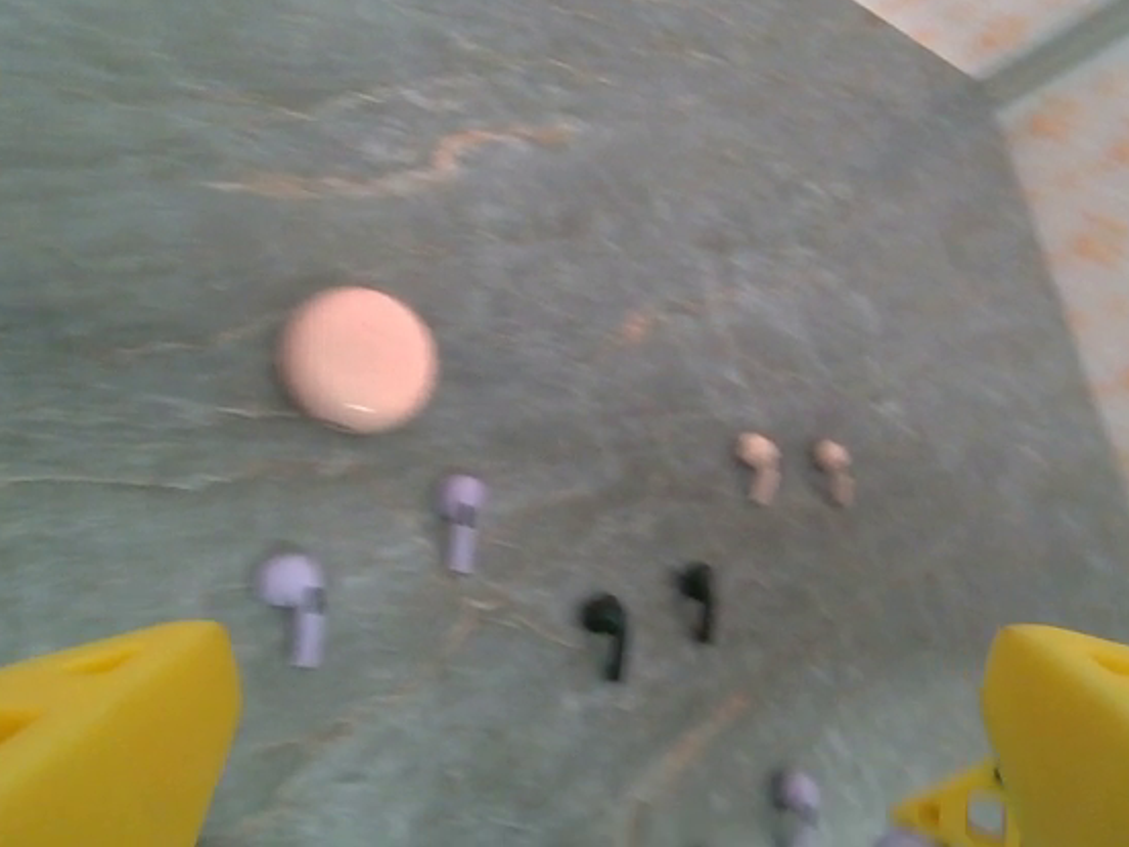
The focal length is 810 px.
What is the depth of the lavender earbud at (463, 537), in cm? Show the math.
Real span ≈ 3.3 cm
Edges: (463, 475), (463, 573)
Span in pixels = 573 - 475 = 98 px
Distance = focal length * real span / span in pixels = 810 * 3.3 / 98 = 27.3 cm
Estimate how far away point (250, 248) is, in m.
0.270
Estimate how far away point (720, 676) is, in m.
0.336
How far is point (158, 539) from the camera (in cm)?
22.4
